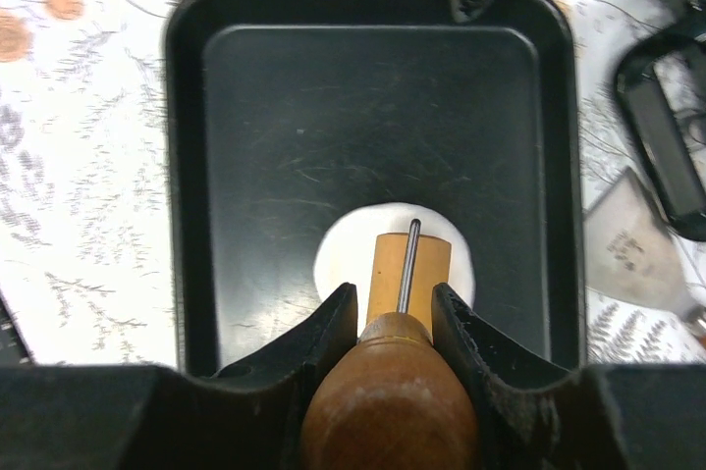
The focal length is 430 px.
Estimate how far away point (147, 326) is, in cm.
25.5
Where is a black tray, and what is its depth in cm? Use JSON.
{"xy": [353, 102], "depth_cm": 26.7}
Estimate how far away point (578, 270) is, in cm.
26.1
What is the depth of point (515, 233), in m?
0.279
